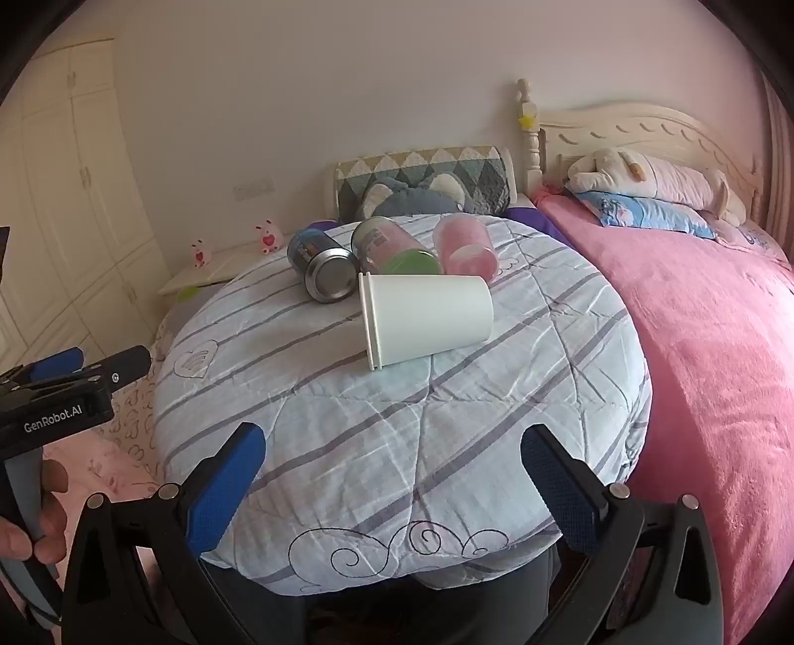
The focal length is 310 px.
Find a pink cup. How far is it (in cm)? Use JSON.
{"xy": [464, 247], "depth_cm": 27.8}
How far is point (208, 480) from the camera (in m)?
0.069
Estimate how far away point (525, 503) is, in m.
0.137
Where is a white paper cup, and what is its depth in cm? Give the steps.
Position in the image: (415, 316)
Edge pixels: (422, 275), (433, 353)
Span in pixels = √((433 − 422)² + (353 − 275)²) = 79 px
Physical span ≈ 5.6 cm
Depth = focal length × physical span / span in pixels = 310 × 5.6 / 79 = 22.0 cm
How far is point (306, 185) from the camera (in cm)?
128.7
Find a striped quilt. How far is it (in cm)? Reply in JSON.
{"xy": [392, 471], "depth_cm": 16.4}
